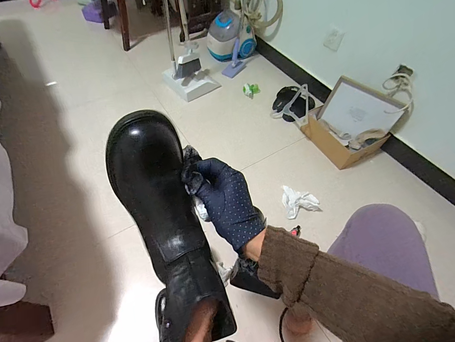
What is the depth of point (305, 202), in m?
0.999
